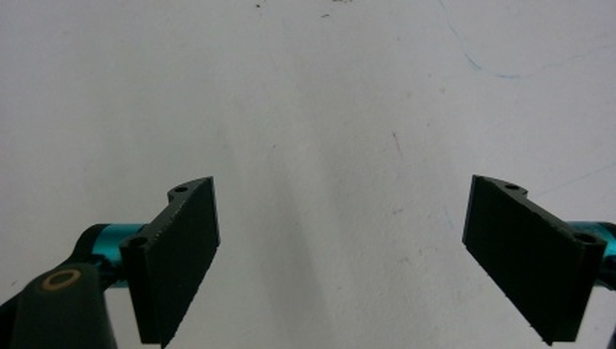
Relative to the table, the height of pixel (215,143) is 0.0 inches.
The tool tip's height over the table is 2.6 inches.
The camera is 7.0 inches above the table.
